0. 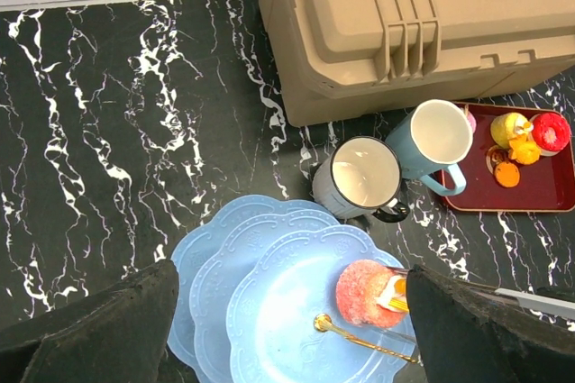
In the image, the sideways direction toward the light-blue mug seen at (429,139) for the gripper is right.
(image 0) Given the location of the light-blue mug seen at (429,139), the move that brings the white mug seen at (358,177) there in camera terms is 8.8 cm to the right, 4.7 cm up and 1.2 cm forward.
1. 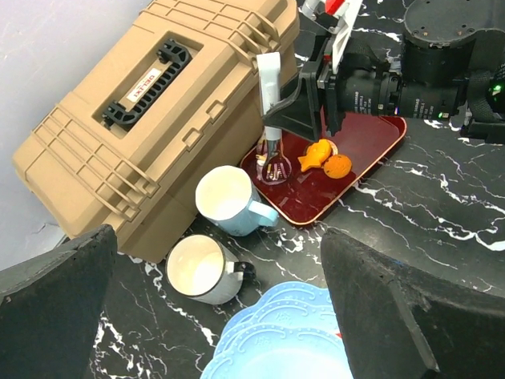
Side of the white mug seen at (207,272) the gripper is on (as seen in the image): right
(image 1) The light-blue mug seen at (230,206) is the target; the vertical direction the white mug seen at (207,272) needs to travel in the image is up.
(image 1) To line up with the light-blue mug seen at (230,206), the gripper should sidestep right.
